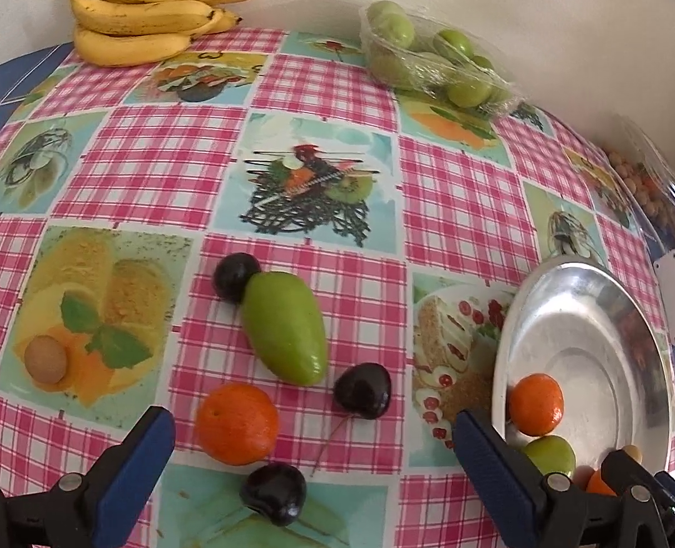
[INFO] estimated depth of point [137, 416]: 0.137 meters.
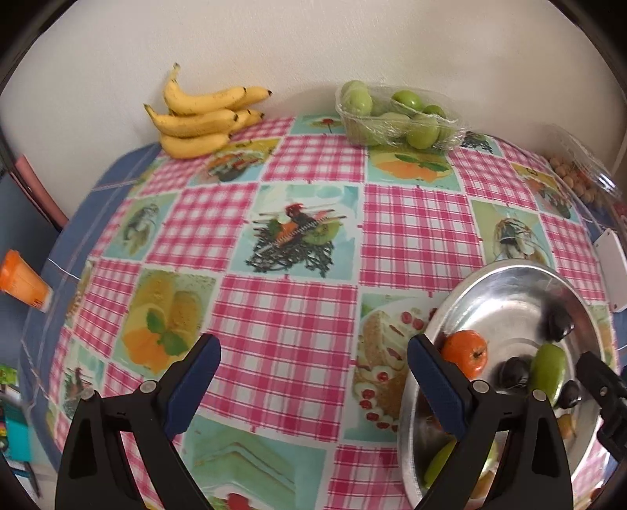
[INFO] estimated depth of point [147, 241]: 0.258 meters.
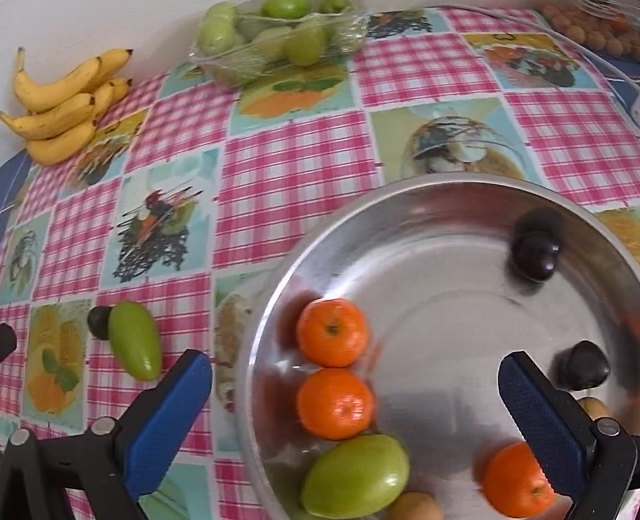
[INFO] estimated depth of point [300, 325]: 0.175 meters.
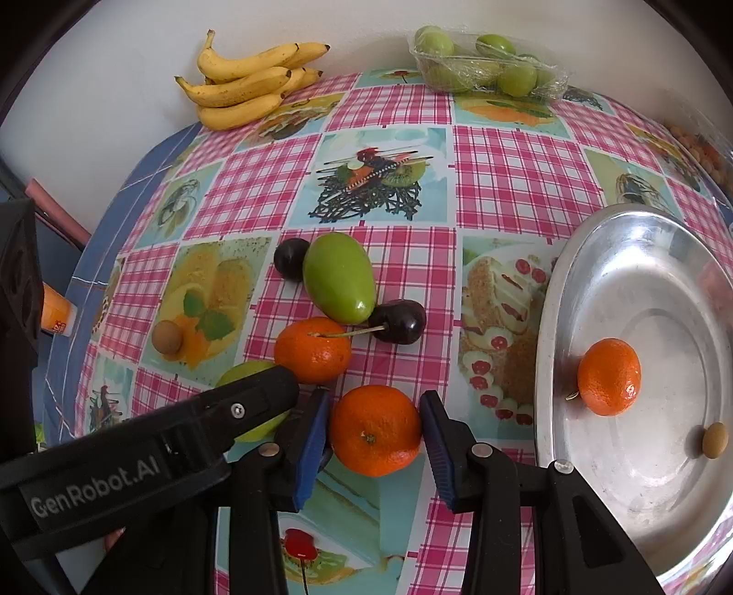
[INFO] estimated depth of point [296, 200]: 0.201 meters.
